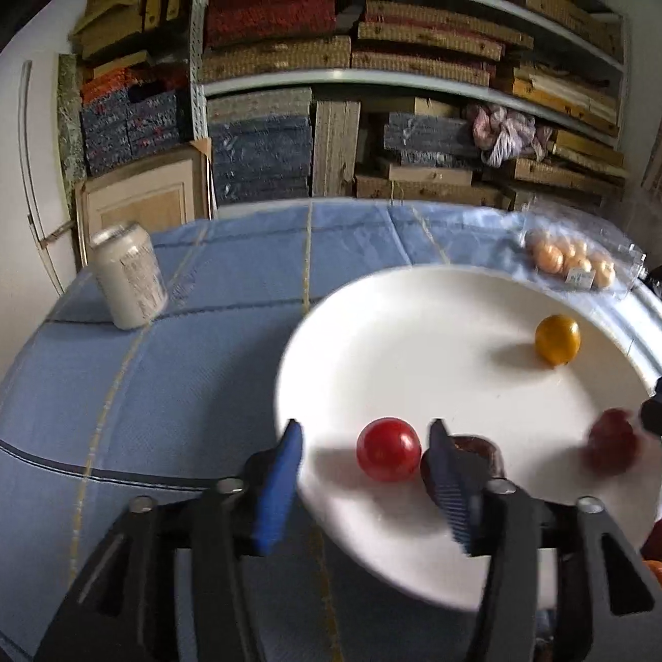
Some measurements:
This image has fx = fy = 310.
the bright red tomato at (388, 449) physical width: 2.9 cm.
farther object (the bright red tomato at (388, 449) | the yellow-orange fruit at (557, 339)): The yellow-orange fruit.
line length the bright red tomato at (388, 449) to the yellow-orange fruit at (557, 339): 15.7 cm.
